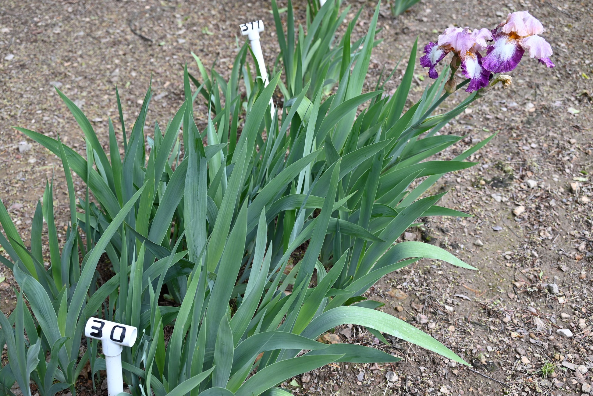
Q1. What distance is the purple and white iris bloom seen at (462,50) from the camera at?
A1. 91.1 cm

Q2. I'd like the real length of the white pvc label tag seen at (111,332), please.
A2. 6.3 cm

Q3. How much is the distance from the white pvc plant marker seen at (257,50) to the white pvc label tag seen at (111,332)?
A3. 78.4 cm

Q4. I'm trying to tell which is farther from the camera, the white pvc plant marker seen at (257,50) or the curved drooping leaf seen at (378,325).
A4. the white pvc plant marker

